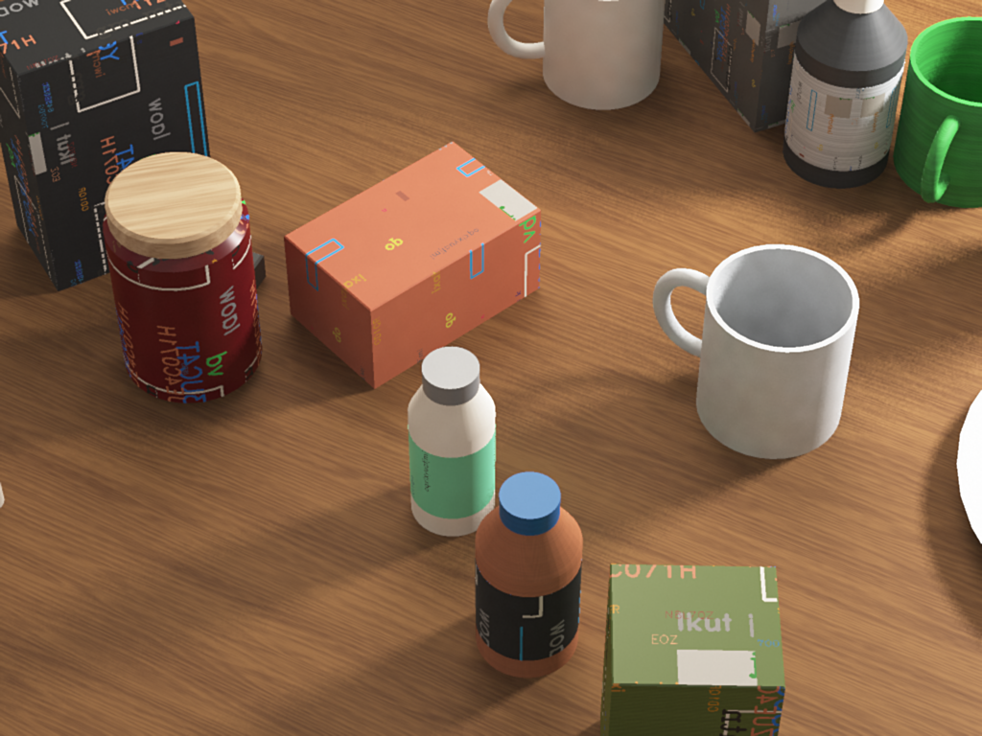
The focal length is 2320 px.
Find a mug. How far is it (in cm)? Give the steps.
Location: (761, 379)
Opposite edges: (741, 251), (798, 455)
Apparent size = sqrt((798 - 741)^2 + (455 - 251)^2) = 212 px
True size ≈ 11.9 cm
Depth = focal length * true size / apparent size = 2320 * 11.9 / 212 = 130.2 cm
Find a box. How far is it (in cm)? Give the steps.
Location: (692, 652)
Opposite edges: (604, 650), (782, 650)
Apparent size = 782 - 604 = 178 px
True size ≈ 8.1 cm
Depth = focal length * true size / apparent size = 2320 * 8.1 / 178 = 105.6 cm
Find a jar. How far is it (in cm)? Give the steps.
Location: (182, 277)
Opposite edges: (168, 152), (195, 402)
Apparent size = sqrt((195 - 168)^2 + (402 - 152)^2) = 251 px
True size ≈ 14.4 cm
Depth = focal length * true size / apparent size = 2320 * 14.4 / 251 = 133.1 cm
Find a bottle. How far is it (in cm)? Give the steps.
Location: (527, 579)
Opposite edges: (476, 574), (580, 574)
Apparent size = 580 - 476 = 104 px
True size ≈ 5.2 cm
Depth = focal length * true size / apparent size = 2320 * 5.2 / 104 = 116.0 cm
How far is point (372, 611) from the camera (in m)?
1.226
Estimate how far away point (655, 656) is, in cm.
104.9
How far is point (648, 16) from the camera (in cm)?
146.3
